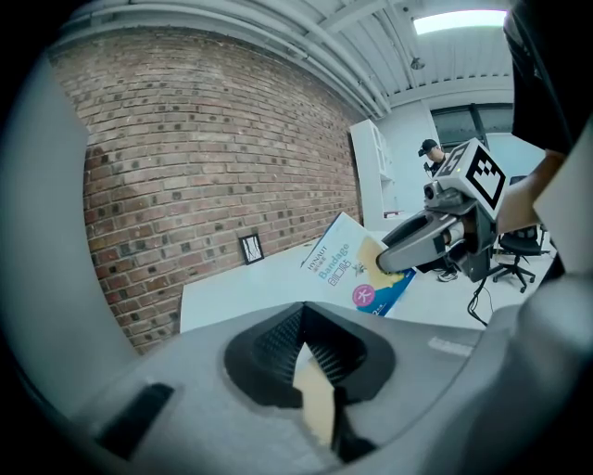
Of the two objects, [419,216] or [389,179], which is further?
[389,179]

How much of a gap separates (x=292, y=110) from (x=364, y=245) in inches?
49.42

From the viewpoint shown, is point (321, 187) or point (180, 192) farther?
point (321, 187)

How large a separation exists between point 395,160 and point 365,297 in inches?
104.70

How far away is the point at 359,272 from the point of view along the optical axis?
0.161 m

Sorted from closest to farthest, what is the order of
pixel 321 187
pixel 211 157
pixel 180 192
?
pixel 180 192, pixel 211 157, pixel 321 187

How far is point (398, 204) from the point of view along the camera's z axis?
2014mm

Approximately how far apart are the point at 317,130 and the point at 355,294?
4.584ft

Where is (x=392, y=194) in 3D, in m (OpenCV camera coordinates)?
(1.386, -0.630, 1.834)

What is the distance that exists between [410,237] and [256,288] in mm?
480

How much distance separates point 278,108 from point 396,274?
122.0 centimetres

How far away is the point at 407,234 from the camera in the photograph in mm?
181

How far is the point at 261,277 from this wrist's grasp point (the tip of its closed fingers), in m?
0.491

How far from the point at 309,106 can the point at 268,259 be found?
137.5 centimetres

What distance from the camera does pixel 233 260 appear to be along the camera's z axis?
2.294 ft

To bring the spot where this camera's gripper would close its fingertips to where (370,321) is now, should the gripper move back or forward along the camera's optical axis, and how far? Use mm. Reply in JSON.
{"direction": "back", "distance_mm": 38}

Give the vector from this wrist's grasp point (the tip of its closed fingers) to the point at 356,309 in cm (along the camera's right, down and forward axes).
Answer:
(6.4, 4.0, 5.0)

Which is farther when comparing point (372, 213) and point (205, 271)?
point (372, 213)

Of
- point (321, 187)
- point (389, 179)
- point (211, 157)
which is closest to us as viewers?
point (211, 157)

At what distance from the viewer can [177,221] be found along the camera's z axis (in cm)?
51.2

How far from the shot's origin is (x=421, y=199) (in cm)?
177.0

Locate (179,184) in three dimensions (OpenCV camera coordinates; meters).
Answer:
(-0.553, -0.239, 0.501)

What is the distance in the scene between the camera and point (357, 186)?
1.606 m

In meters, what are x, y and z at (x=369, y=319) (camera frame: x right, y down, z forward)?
(0.042, 0.051, 0.073)

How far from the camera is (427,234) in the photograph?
11.7cm

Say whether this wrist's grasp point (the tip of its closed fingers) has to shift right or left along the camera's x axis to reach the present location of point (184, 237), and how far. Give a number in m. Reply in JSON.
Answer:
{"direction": "left", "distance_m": 0.539}

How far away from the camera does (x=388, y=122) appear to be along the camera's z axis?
70.24 inches
